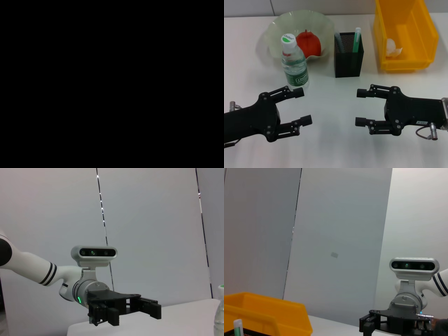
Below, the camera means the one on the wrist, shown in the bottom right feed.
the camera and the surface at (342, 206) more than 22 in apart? Yep
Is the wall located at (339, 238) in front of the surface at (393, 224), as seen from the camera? Yep
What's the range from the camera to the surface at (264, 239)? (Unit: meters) About 0.757 m
